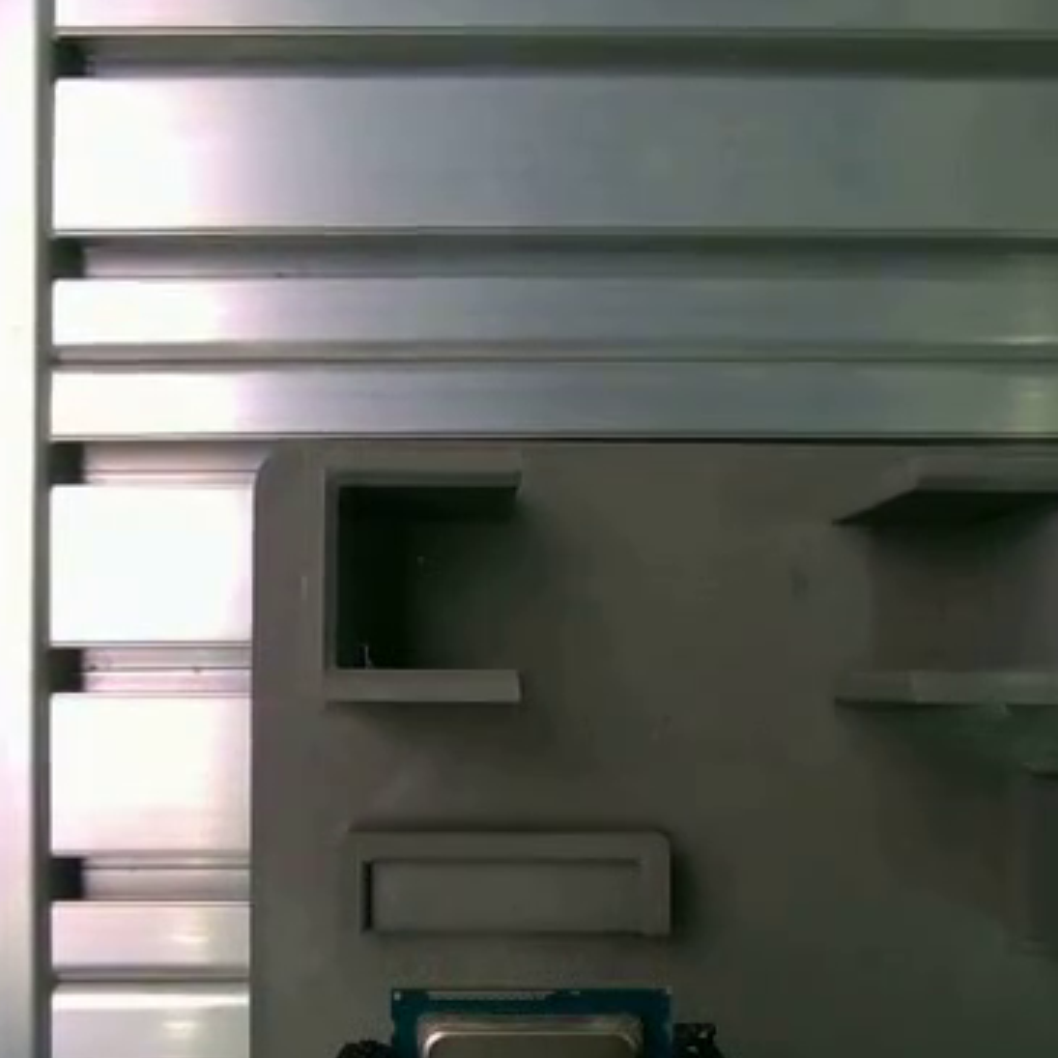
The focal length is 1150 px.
1. To bring the grey holder block near (989, 552) to the grey fixture block near (427, 882), should the robot move it toward the left or the right side of the image?
left
2. Quick check: is the grey fixture block near (427, 882) more than 2.9 cm wide? (Y/N)
N
3. On screen, must the grey fixture block near (427, 882) move down or up to reach the grey holder block near (989, 552)?
up
